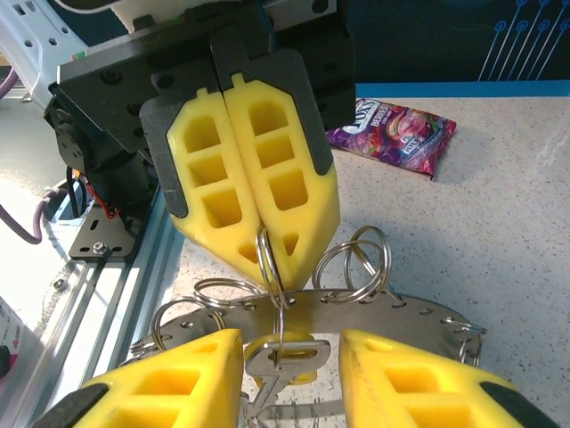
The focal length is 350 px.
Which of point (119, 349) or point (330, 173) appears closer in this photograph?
point (330, 173)

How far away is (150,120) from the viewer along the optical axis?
107 millimetres

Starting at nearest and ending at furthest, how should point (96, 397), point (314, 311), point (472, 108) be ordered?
point (96, 397) → point (314, 311) → point (472, 108)

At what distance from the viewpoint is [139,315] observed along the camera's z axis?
0.333m

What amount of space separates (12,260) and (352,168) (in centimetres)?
41.4

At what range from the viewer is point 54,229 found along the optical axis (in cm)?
40.2

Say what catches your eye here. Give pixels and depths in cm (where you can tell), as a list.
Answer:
- keys (278,359): 10.6 cm
- keyring (392,314)

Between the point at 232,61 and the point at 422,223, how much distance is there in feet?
1.143

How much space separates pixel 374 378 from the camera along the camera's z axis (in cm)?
6.5

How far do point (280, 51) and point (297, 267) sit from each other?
0.066 m

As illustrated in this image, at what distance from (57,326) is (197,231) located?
30.4cm

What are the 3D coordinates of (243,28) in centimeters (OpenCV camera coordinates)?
(-1.4, -6.1, 11.1)

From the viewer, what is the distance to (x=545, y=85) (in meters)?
0.642

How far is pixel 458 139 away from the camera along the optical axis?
0.514m

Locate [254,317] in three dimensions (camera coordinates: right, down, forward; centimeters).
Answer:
(-0.9, 3.0, 10.3)

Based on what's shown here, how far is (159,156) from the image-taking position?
0.346 feet

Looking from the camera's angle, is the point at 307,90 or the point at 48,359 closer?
the point at 307,90

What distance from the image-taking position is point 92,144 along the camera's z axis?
32.4cm
